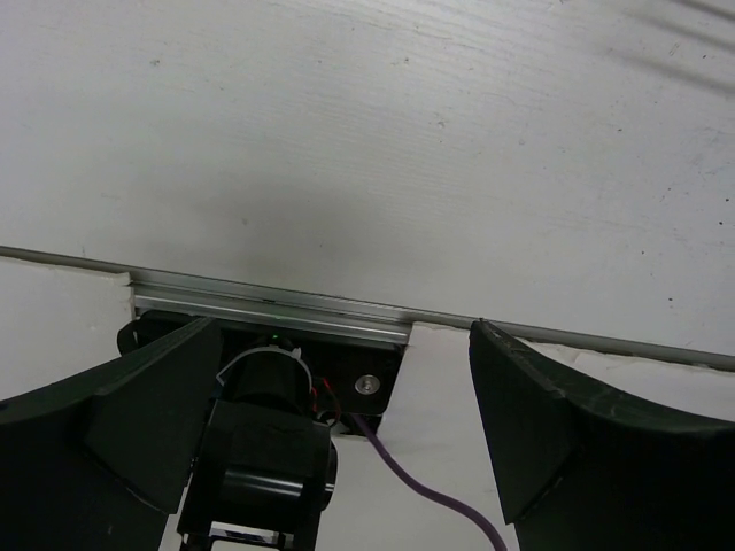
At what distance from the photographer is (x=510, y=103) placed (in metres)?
0.276

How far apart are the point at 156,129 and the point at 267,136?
2.63 inches

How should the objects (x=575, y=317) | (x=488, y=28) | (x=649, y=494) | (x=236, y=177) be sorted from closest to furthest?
(x=649, y=494), (x=488, y=28), (x=236, y=177), (x=575, y=317)

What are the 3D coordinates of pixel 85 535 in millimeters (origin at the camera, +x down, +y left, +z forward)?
(46, 49, 81)

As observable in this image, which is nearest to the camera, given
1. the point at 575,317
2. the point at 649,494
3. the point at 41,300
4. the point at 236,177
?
the point at 649,494

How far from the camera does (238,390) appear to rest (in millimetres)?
293

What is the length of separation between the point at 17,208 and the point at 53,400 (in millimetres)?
279

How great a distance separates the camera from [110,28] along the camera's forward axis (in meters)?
0.246

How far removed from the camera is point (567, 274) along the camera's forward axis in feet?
1.103

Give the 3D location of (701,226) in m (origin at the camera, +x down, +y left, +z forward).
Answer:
(-0.038, -0.247, 0.322)

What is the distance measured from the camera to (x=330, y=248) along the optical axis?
316 mm

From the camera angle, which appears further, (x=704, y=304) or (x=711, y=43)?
(x=704, y=304)

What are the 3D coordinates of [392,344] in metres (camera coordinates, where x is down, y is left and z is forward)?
(0.051, -0.026, 0.356)

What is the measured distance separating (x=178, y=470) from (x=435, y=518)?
419 millimetres

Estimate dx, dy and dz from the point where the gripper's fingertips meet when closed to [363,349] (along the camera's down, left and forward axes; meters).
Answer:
(0.037, -0.009, 0.202)

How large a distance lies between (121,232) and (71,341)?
0.331 feet

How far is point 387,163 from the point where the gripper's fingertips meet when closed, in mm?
169

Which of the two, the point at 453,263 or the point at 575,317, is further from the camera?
the point at 575,317

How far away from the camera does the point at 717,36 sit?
26.3cm

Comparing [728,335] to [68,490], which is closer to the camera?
[68,490]

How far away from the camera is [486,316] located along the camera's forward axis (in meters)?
0.350

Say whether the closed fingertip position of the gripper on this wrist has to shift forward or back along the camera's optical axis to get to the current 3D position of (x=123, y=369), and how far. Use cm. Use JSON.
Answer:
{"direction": "back", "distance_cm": 5.2}

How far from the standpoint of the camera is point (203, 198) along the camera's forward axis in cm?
29.5

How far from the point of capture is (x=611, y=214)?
31.4 centimetres

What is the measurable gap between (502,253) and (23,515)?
305 millimetres

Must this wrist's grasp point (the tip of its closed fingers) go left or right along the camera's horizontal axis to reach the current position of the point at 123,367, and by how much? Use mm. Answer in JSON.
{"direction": "left", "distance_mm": 46}

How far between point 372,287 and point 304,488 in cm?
15.0
